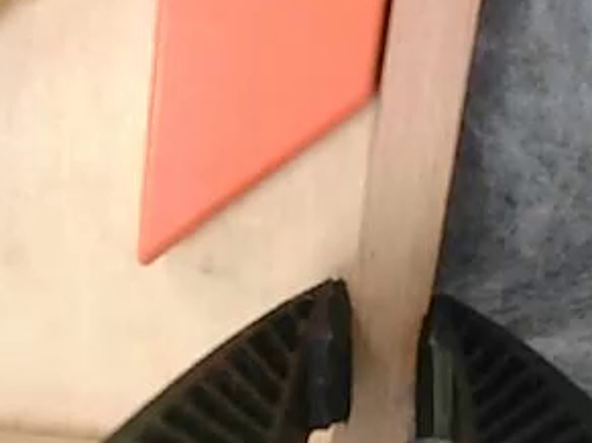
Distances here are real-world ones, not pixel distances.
Pixel (475,153) lies at a distance from pixel (418,297) of about 2.0 centimetres.
The distance of pixel (33,417) from pixel (489,354) is about 6.4 centimetres.
Pixel (475,153) appears at a camera distance of 11.7 centimetres.
Seen from the camera, pixel (33,417) lies at a depth of 13.3 centimetres.
From where the picture was taken, pixel (493,354) is about 10.5 centimetres away.
Pixel (487,234) has a depth from the camera of 12.0 centimetres.
The z-distance from the camera to pixel (489,354) is 10.5 centimetres.
